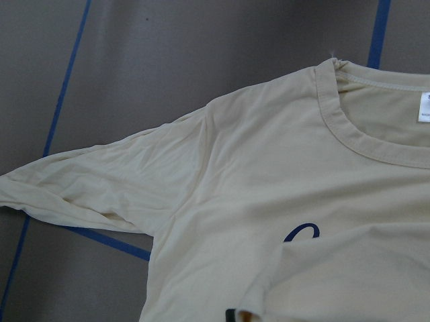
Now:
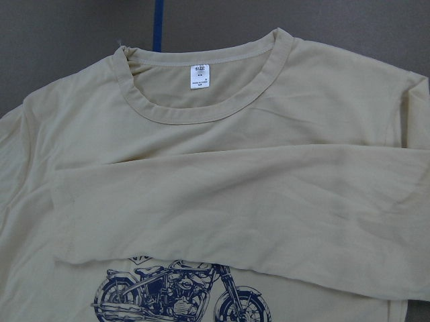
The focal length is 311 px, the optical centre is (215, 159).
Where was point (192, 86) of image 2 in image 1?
[420, 118]
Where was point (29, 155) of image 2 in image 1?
[203, 165]
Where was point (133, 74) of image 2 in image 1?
[338, 92]
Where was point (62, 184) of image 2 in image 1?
[236, 204]
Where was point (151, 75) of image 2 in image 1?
[363, 96]
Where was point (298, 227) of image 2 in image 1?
out of view
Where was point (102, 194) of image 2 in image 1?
[282, 227]
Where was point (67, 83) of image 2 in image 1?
[255, 92]
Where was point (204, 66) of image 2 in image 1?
out of view
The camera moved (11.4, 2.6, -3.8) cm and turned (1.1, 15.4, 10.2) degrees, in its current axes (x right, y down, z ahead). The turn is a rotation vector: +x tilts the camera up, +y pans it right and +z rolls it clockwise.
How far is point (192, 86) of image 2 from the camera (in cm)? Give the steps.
Same point in image 1: (420, 118)
Lens distortion: small
With the camera's turn undone = (420, 118) rotated by (-1.1, -15.4, -10.2) degrees = (308, 104)
Shift in x = 308 - 192 = 116 px
Pixels from centre = 308 - 215 = 93 px
Depth = (focal length × move right - pixels from centre × move ahead) / shift = (311 × 11.4 - 93 × (-3.8)) / 116 = (3545.4 - (-353.4)) / 116 = 3898.8 / 116 = 33.6 cm
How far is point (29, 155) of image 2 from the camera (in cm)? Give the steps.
Same point in image 1: (203, 165)
Lens distortion: small
With the camera's turn undone = (203, 165) rotated by (-1.1, -15.4, -10.2) degrees = (119, 181)
Shift in x = 119 - 29 = 90 px
Pixels from centre = 119 - 215 = -96 px
Depth = (focal length × move right - pixels from centre × move ahead) / shift = (311 × 11.4 - (-96) × (-3.8)) / 90 = (3545.4 - 364.8) / 90 = 3180.6 / 90 = 35.3 cm
